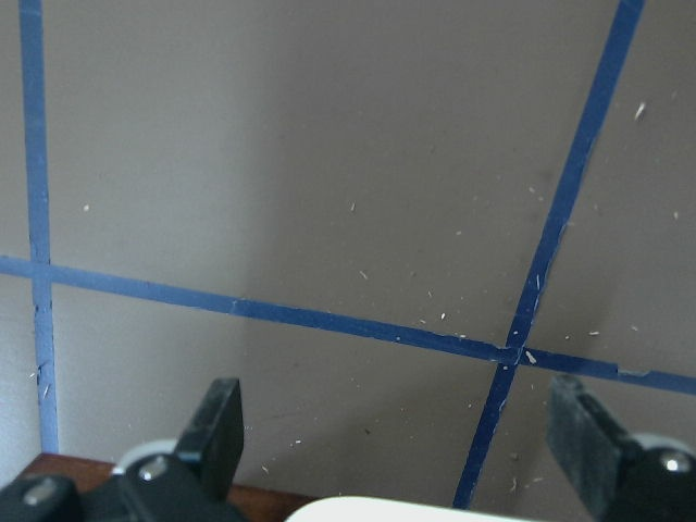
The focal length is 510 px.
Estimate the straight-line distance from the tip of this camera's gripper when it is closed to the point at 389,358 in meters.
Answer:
0.101

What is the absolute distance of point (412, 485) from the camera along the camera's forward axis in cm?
28.7

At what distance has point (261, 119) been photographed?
0.222 meters

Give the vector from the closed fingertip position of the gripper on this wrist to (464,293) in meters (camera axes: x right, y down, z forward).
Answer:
(0.041, -0.022, 0.086)

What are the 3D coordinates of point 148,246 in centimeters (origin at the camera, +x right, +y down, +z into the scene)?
(-10.1, -0.6, 24.5)

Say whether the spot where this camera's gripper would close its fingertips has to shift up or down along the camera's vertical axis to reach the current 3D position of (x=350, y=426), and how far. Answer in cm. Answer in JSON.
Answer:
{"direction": "down", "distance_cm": 5.2}

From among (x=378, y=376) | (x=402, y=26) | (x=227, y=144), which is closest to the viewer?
(x=402, y=26)

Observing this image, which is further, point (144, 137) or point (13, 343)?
point (13, 343)

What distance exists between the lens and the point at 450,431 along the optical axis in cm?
27.3

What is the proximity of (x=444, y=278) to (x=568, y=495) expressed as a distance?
0.151 meters

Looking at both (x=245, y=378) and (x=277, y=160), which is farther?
(x=245, y=378)

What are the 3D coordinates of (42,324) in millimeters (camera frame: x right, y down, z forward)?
(-163, 34, 264)

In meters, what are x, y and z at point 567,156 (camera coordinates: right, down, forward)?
(0.091, -0.045, 0.220)

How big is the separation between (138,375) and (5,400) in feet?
0.268

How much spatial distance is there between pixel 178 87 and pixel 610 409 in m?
0.262

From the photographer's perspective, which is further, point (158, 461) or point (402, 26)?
point (402, 26)

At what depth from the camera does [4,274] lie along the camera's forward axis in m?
0.255

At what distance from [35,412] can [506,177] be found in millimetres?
281

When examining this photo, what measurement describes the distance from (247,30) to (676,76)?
0.177m

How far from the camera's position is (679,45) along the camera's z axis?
0.202 metres

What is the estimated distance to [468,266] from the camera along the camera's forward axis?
0.240 meters

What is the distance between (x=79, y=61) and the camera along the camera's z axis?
21.7 cm

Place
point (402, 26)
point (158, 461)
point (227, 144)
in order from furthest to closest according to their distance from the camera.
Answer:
point (227, 144)
point (402, 26)
point (158, 461)

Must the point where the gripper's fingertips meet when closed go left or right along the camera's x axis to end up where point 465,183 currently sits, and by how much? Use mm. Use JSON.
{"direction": "right", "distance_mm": 37}

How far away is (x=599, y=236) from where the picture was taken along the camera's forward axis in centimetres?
23.1

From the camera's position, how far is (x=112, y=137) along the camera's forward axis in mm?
228

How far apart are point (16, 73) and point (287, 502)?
0.838ft
